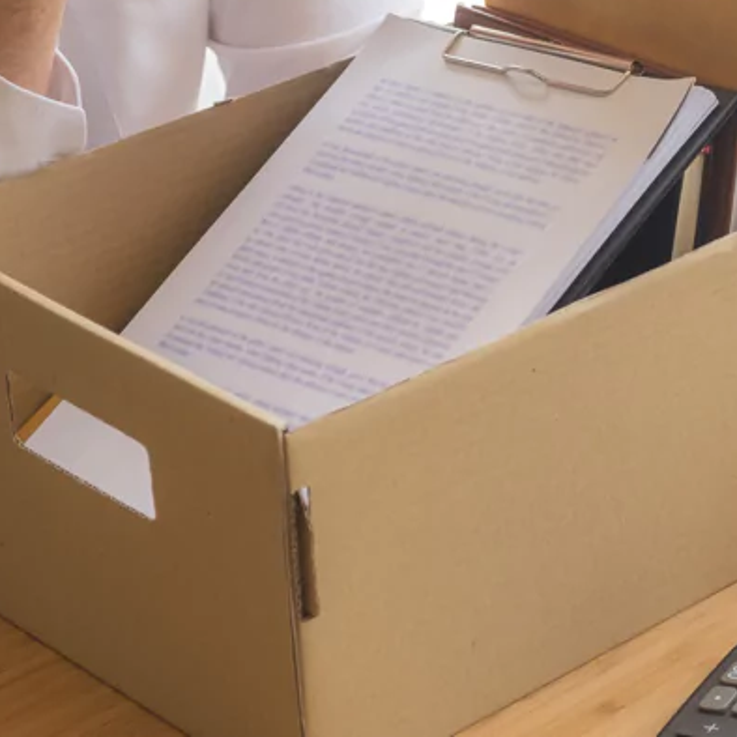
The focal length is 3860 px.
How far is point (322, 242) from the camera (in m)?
1.901
